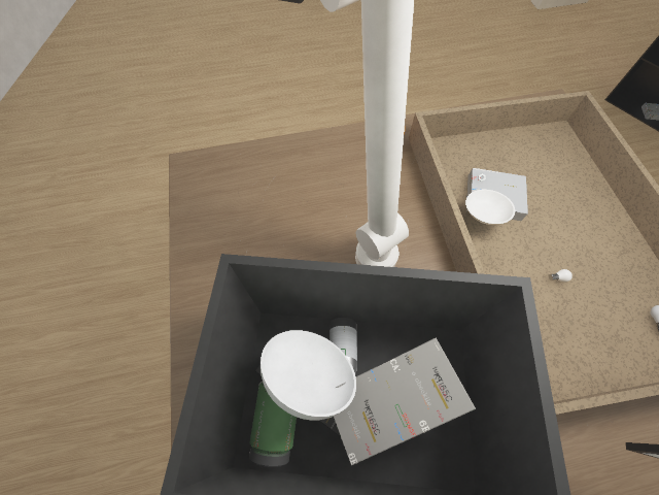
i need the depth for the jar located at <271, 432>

Close to 46.1 centimetres.

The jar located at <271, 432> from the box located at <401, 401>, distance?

Somewhere around 17.9 centimetres.

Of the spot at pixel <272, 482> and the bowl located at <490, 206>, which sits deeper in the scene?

The bowl located at <490, 206>, by depth.

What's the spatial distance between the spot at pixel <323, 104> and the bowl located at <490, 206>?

Best guess: 145.7 centimetres.

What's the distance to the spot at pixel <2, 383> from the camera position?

The spot at pixel <2, 383> sits about 126.8 centimetres away.

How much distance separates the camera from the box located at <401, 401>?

Approximately 42.5 centimetres.

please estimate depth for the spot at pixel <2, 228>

Somewhere near 156.6 centimetres.

